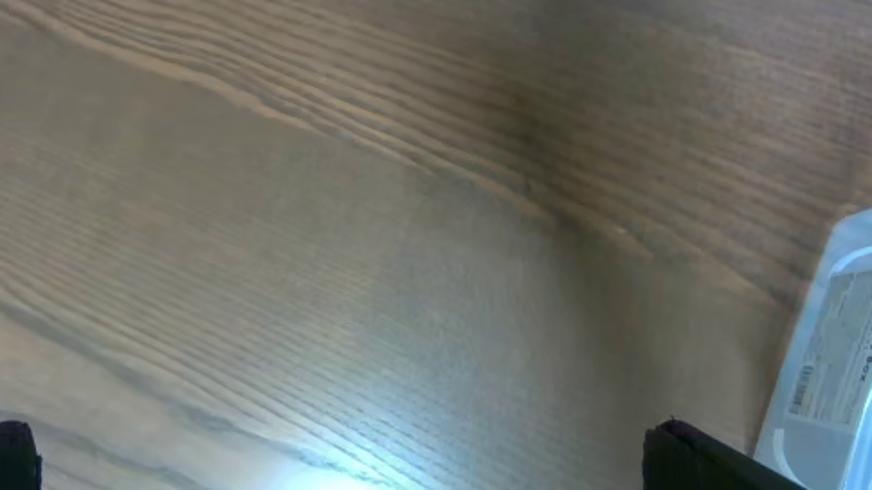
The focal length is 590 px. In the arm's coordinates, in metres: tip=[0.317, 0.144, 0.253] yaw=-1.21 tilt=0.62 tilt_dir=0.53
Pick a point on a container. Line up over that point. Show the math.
Container: at (862, 321)
Where the gripper would land: (405, 364)
Offset right in the picture: about 0.225 m
Offset up in the picture: about 0.026 m
Picture right, in the arm's axes = (cos(yaw), sin(yaw)) = (cos(-1.21), sin(-1.21)) = (0.353, -0.936)
Picture up, in the arm's axes = (-sin(yaw), cos(yaw)) = (0.936, 0.353)
Move = offset right * picture right + offset up * picture up = 0.225 * (0.353, -0.936) + 0.026 * (0.936, 0.353) = (0.104, -0.201) m
Target = tip + move = (0.317, 0.144) + (0.104, -0.201) = (0.421, -0.057) m
Length of the move = sqrt(0.104^2 + (-0.201)^2) = 0.226 m
Lined up already (within 0.02 m)? 0.226 >= 0.02, so no
